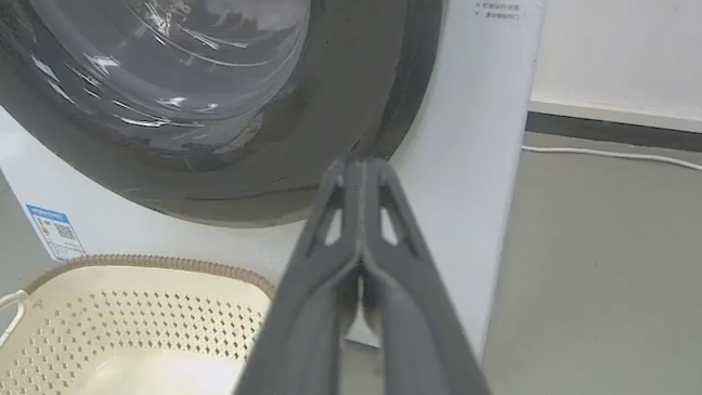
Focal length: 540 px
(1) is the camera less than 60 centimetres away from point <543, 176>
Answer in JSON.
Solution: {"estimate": false}
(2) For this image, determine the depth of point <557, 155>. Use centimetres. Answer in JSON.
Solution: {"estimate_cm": 95}
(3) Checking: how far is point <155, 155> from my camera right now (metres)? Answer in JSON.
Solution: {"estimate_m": 0.49}
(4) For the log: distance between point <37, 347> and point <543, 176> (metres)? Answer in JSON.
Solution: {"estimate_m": 0.77}
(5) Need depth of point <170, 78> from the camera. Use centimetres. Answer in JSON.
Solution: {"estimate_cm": 51}
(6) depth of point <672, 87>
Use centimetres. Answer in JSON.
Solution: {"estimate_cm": 86}
